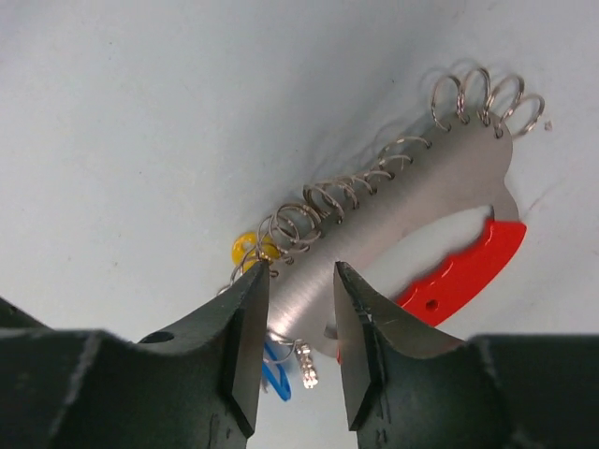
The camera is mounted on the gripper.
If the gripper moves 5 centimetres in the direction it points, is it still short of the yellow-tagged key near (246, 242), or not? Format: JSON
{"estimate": false}
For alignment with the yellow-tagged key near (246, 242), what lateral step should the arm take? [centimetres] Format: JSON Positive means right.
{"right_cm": -2.7}
